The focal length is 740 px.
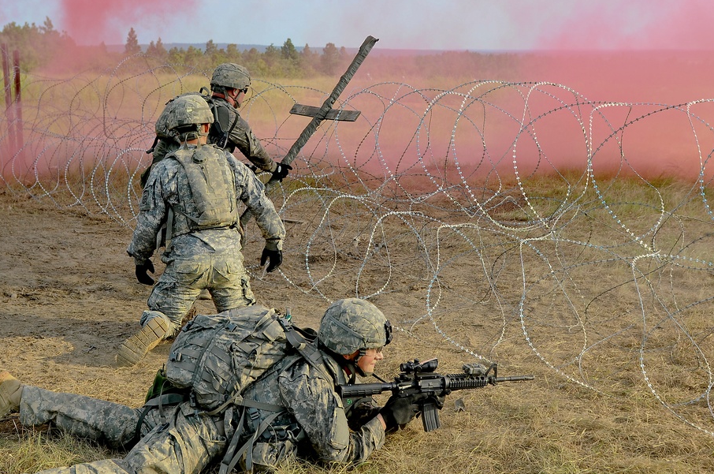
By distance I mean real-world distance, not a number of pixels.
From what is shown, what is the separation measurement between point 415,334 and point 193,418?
8.96ft

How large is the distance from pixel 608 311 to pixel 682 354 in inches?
44.1

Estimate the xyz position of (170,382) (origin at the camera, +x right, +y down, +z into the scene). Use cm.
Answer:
(-93, 72, 371)

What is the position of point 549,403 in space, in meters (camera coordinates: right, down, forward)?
(1.20, 1.04, 4.64)

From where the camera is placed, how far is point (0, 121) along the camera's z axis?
13.0m

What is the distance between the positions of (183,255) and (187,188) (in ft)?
1.49

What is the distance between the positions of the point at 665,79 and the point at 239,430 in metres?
16.1

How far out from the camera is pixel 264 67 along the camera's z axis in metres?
25.4

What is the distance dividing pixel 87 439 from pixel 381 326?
5.58ft

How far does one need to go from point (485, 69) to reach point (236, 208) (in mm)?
22113

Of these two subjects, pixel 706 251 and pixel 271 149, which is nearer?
pixel 706 251

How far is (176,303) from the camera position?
510 cm

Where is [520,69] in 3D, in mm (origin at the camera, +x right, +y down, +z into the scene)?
(5110, -5221, 23093)

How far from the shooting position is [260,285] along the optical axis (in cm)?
748

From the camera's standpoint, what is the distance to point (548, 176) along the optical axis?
12899mm

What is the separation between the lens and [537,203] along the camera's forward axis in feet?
34.9

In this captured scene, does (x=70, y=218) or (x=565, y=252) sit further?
(x=70, y=218)

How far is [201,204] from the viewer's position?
4.94m

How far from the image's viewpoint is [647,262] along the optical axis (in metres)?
7.86

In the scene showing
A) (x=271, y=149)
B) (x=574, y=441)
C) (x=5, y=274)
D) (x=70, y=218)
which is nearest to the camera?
(x=574, y=441)

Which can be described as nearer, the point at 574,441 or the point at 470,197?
the point at 574,441

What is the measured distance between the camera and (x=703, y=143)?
49.9ft

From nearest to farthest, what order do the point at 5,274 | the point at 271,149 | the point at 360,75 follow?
the point at 5,274 → the point at 271,149 → the point at 360,75
